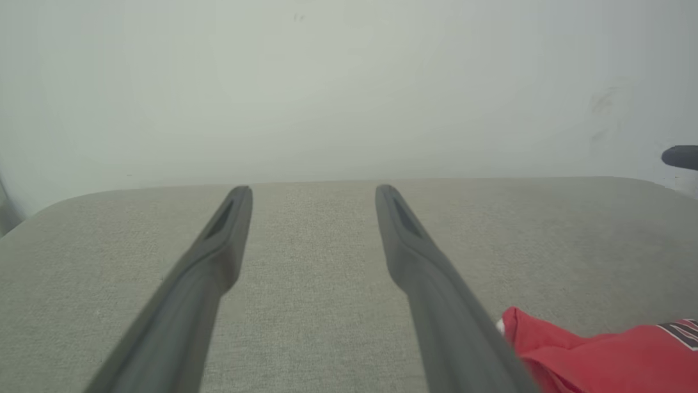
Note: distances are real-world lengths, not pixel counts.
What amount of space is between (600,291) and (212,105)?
659 millimetres

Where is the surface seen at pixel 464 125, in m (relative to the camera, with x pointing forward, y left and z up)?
(0.729, -0.265, 0.167)

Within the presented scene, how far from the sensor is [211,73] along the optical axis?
57.8cm

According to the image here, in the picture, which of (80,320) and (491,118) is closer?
(80,320)

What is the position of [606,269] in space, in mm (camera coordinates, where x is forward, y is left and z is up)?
(353, -276, -78)

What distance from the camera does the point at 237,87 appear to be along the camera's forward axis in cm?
60.0

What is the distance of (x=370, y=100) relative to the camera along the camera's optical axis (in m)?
0.660

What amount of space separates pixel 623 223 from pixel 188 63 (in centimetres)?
75.3

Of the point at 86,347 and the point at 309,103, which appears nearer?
the point at 86,347

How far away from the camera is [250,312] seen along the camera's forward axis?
0.273 m

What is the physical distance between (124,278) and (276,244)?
5.97 inches

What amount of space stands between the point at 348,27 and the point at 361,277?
48.6 cm

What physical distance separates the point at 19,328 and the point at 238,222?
1.013ft

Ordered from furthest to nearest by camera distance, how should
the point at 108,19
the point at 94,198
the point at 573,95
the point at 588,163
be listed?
the point at 588,163
the point at 573,95
the point at 108,19
the point at 94,198

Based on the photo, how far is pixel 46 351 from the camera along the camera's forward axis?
0.744 feet

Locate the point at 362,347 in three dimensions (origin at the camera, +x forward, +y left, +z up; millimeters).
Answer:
(255, -10, -117)

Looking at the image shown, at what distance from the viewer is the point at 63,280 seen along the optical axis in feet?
0.947

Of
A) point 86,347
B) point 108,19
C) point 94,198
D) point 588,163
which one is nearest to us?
point 86,347

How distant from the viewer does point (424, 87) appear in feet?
2.194

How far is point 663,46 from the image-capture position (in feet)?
2.367

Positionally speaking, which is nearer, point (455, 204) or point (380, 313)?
point (380, 313)

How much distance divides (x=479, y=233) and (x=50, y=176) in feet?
2.800

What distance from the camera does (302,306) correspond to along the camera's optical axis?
0.928 ft
